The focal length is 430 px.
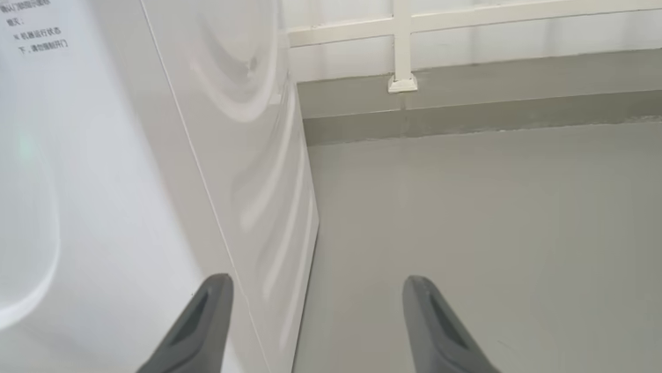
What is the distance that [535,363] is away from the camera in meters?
0.533

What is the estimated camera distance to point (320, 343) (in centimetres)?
59.7

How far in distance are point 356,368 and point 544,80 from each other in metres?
0.870

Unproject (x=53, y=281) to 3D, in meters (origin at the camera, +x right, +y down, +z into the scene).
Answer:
(-0.223, 0.075, 0.326)

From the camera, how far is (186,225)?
29.6 cm

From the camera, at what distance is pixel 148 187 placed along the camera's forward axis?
0.269 m

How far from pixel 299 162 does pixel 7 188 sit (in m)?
0.417

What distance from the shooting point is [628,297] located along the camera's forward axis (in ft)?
1.986

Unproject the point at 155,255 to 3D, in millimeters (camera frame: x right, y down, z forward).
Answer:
(-126, 49, 299)

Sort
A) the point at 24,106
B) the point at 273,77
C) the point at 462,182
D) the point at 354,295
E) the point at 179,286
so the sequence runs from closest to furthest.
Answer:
the point at 24,106
the point at 179,286
the point at 273,77
the point at 354,295
the point at 462,182

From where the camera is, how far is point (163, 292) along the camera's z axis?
1.049ft

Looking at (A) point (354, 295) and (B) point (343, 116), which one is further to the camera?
(B) point (343, 116)

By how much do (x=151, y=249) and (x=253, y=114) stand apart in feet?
0.671

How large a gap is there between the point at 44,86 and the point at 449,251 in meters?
0.633

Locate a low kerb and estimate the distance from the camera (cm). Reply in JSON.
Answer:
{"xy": [578, 99], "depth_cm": 101.2}

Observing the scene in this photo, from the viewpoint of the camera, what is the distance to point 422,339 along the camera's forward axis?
90 millimetres

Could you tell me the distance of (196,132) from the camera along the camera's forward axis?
0.318 m

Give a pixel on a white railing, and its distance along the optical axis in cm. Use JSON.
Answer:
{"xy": [536, 8], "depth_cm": 106.3}

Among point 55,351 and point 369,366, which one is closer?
point 55,351
